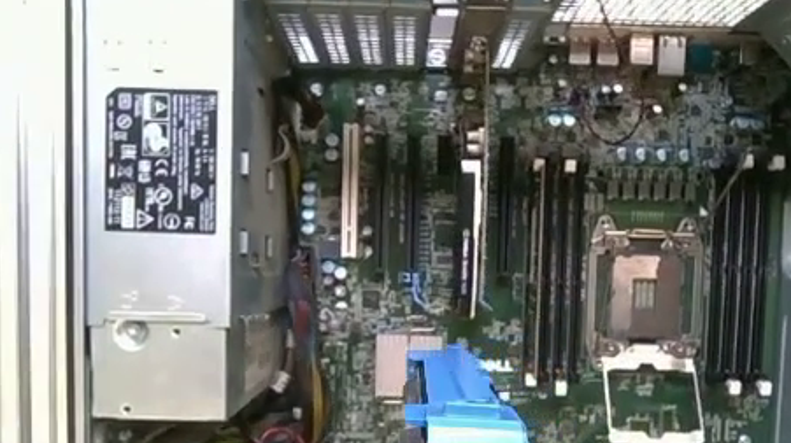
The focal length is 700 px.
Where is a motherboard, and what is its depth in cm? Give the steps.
Position in the image: (570, 219)
Opposite edges: (318, 268), (775, 276)
Size in the image = √((775 − 318)² + (276 − 268)²) = 457 px
Real size ≈ 30.5 cm
Distance from the camera = focal length × real size / size in the image = 700 × 30.5 / 457 = 46.7 cm
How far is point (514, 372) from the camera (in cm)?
46.5
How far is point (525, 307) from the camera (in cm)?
46.0
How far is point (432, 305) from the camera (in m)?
0.460
